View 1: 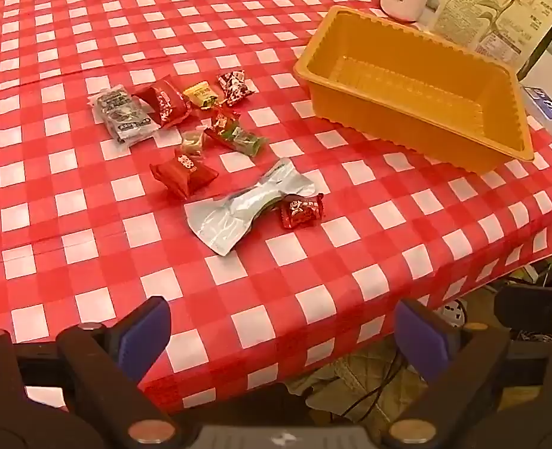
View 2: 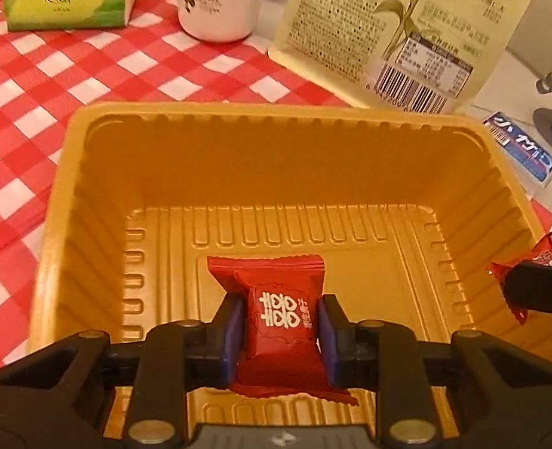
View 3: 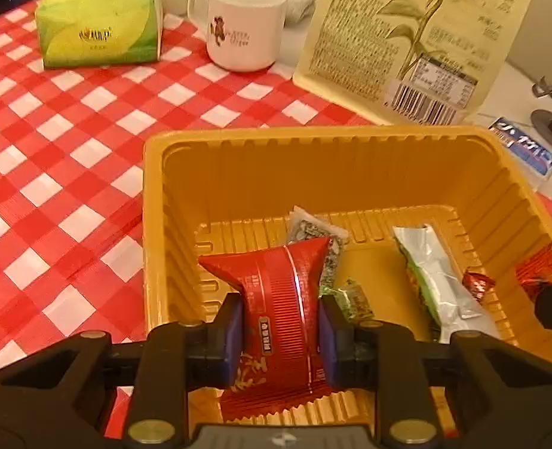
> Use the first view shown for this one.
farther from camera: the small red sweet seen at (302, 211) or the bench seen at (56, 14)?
the bench
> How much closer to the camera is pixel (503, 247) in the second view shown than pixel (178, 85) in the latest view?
177 millimeters
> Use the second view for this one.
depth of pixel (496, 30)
305 millimeters
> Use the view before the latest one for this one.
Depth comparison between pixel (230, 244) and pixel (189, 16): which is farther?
pixel (189, 16)
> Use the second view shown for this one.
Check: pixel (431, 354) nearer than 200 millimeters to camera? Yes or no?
yes
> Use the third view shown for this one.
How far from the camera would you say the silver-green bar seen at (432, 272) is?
296 millimeters
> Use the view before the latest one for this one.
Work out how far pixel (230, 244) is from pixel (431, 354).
196 millimeters
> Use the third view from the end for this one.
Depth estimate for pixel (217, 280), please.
361 millimeters
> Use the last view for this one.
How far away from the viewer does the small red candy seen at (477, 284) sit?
296 millimeters
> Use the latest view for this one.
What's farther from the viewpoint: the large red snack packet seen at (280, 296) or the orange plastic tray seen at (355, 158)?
the orange plastic tray
